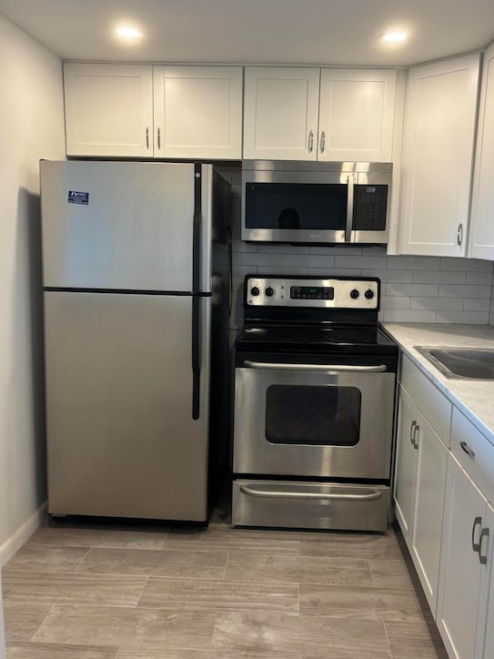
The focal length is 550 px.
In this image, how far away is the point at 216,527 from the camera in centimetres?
270

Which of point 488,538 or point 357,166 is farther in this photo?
point 357,166

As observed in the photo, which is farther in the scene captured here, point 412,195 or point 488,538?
point 412,195

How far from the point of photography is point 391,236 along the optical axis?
2.85 metres

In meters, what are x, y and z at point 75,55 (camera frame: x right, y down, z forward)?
(-0.83, -1.33, 2.68)

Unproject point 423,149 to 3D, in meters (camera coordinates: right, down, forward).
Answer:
(0.87, -0.89, 2.69)

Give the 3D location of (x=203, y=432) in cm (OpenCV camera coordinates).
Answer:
(-20, 48, 253)

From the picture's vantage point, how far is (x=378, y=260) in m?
3.12

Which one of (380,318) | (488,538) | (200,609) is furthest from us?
(380,318)

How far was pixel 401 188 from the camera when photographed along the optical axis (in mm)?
2787

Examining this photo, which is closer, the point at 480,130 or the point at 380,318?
the point at 480,130

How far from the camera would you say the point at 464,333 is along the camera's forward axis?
281 cm

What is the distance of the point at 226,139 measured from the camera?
278 centimetres

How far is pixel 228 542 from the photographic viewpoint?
2569 millimetres

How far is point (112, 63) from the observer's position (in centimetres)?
275

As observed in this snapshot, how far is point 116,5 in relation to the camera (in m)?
2.08

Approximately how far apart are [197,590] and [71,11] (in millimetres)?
2346

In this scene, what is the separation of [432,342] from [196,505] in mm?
1359

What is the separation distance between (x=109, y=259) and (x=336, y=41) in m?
1.38

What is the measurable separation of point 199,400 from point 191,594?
0.80 m

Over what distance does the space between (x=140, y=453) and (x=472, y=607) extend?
61.7 inches

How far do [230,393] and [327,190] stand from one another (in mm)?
1330

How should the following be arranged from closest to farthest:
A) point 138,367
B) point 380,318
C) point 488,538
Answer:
1. point 488,538
2. point 138,367
3. point 380,318
